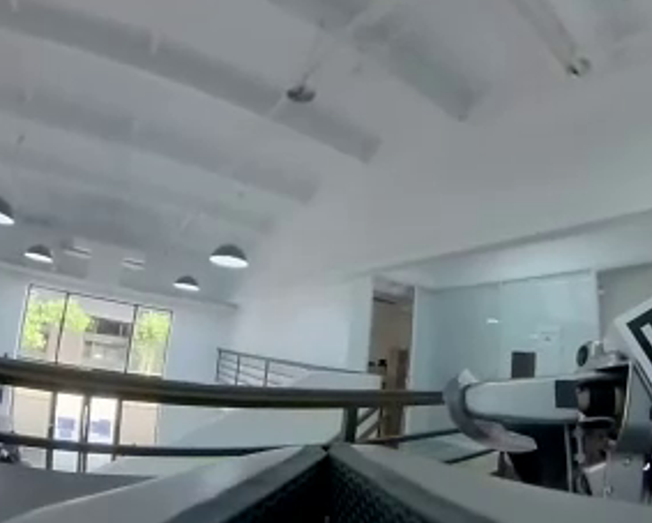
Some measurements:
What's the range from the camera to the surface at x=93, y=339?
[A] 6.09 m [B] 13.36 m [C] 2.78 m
A
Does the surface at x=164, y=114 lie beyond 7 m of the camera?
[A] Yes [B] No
B
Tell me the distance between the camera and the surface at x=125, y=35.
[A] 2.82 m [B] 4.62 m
A
